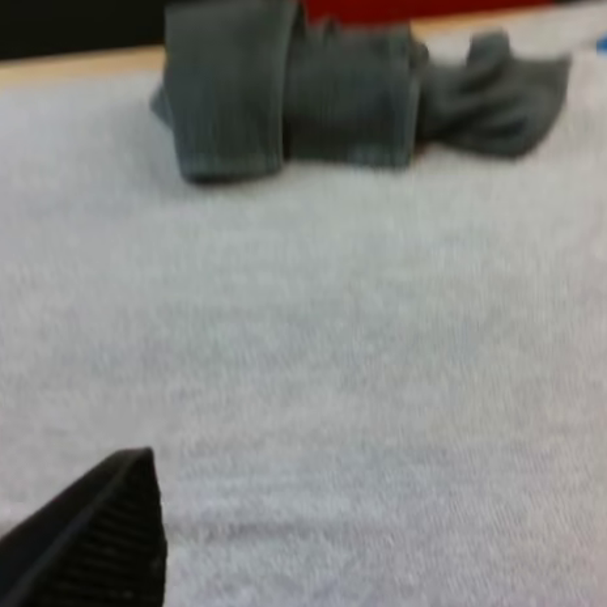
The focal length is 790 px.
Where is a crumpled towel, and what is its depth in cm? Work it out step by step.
Location: (346, 85)
Edge pixels: (160, 90), (565, 90)
Size in the image = 565 − 160 = 405 px
Physical size ≈ 28.0 cm
Depth = focal length × physical size ÷ size in the image = 790 × 28.0 ÷ 405 = 54.6 cm
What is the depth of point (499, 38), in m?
0.54
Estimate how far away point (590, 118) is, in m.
0.54
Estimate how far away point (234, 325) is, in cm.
45.2
